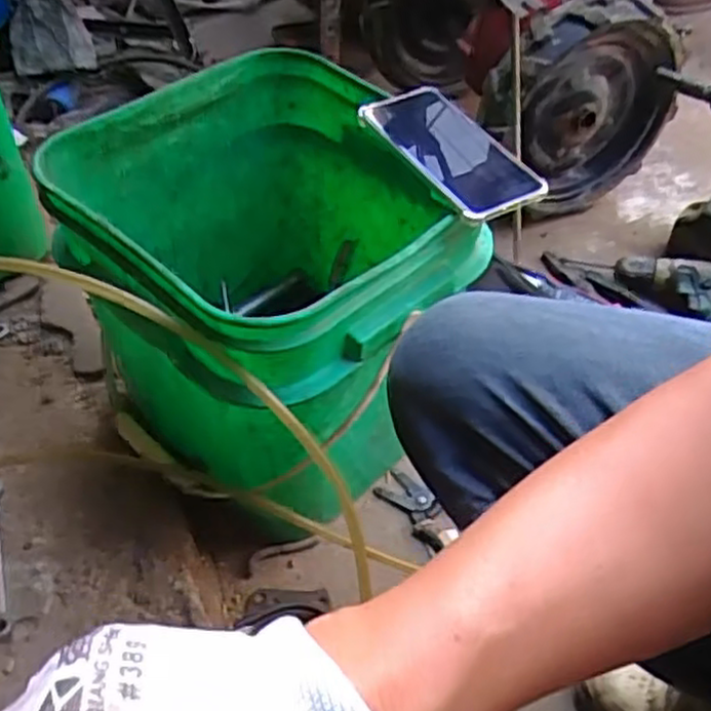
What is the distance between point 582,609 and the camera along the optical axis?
0.800ft

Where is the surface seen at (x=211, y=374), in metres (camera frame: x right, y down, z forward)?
(-0.106, 0.015, 0.575)

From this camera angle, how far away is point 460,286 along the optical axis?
65.7 centimetres

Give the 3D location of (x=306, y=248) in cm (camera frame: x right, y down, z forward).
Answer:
(-5.8, -12.7, 92.7)

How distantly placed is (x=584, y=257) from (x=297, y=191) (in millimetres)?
417

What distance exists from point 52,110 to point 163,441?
2.495 ft

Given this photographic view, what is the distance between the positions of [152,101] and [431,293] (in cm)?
31.1

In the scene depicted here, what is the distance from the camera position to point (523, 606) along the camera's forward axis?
0.777 feet

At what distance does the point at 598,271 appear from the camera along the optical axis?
1.03m

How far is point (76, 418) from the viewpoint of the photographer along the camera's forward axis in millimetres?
813

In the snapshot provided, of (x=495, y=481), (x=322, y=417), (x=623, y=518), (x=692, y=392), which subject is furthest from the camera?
(x=322, y=417)

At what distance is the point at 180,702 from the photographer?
193mm

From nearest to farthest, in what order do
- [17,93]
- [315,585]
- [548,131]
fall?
[315,585] → [548,131] → [17,93]

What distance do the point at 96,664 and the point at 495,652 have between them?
11.3 centimetres

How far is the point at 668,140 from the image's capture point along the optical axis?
117.5cm

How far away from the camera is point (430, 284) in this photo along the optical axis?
62.6cm

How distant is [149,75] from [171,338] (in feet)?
3.04

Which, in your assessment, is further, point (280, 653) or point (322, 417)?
point (322, 417)

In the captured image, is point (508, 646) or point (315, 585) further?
point (315, 585)

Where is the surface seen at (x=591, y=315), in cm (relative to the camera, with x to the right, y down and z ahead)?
(14.3, -2.4, 46.4)

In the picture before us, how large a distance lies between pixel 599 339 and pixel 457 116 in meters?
0.28

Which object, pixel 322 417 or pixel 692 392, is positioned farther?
pixel 322 417

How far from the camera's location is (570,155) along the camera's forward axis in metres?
1.07
